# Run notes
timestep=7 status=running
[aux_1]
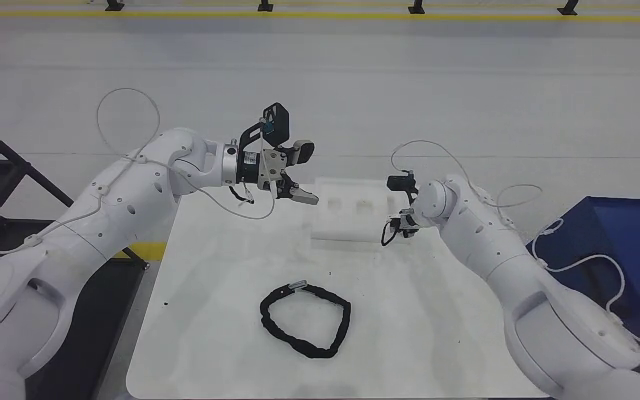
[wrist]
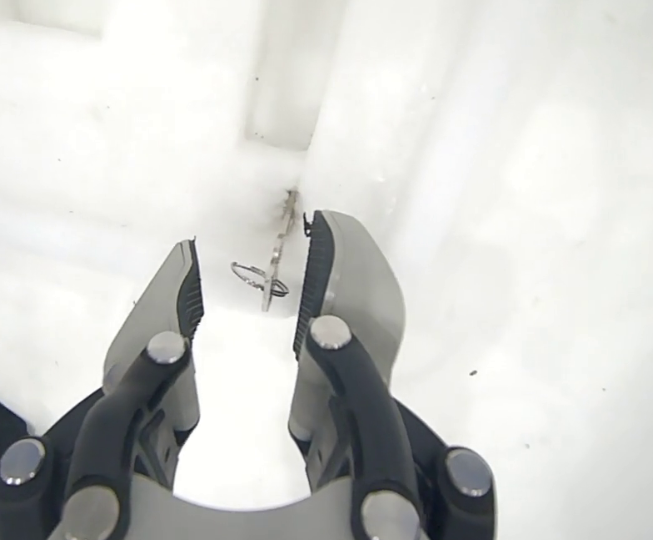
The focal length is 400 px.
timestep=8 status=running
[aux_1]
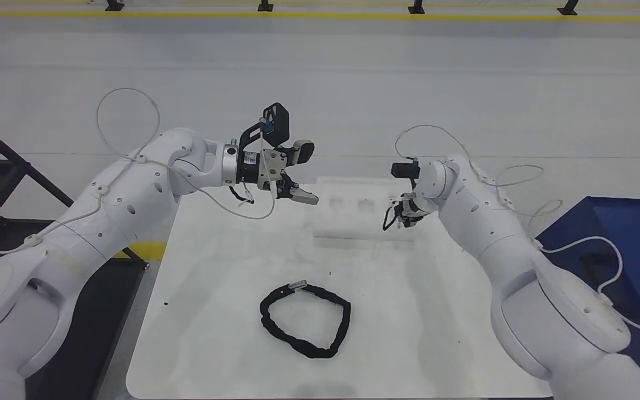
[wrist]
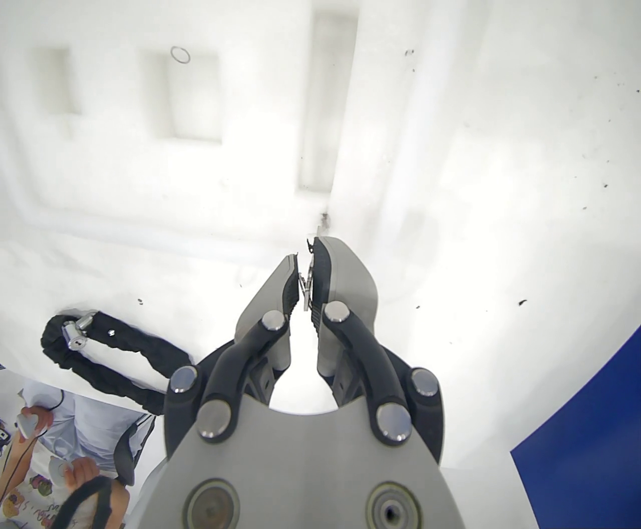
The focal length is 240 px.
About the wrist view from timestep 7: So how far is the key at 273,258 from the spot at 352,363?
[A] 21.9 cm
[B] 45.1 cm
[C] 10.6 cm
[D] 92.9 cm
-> C
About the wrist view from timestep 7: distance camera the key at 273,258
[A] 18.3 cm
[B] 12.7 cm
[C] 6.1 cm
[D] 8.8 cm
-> A
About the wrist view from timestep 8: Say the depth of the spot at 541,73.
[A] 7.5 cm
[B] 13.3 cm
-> B
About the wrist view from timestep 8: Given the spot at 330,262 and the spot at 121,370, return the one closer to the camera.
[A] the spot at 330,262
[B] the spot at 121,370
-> A
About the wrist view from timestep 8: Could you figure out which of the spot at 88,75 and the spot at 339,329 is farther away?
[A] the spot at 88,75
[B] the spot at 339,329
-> A
